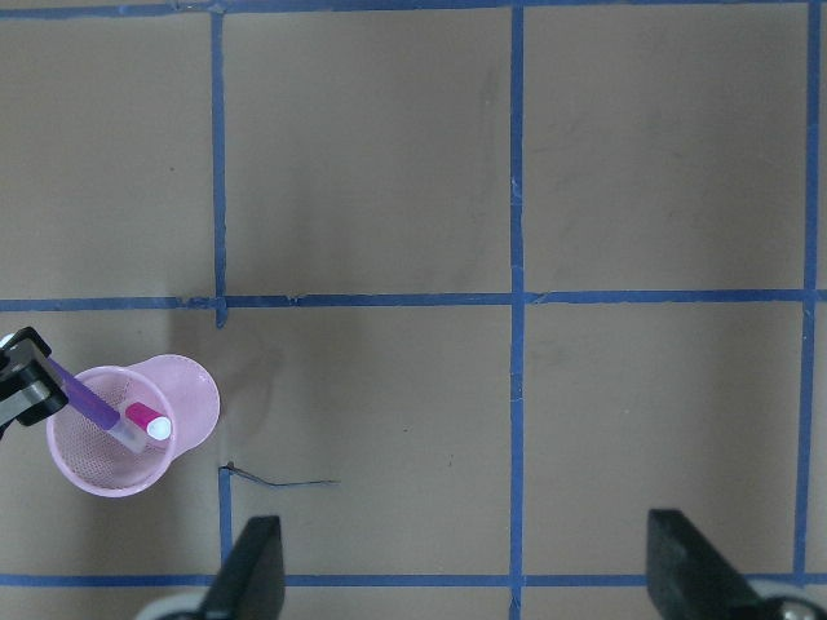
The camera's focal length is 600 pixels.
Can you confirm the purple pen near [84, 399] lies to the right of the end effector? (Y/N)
N
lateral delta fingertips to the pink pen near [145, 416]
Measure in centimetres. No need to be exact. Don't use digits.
Twenty centimetres to the left
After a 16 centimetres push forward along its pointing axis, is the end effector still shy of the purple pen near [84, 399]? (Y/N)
Y
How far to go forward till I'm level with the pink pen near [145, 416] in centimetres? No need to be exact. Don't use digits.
Twenty-five centimetres
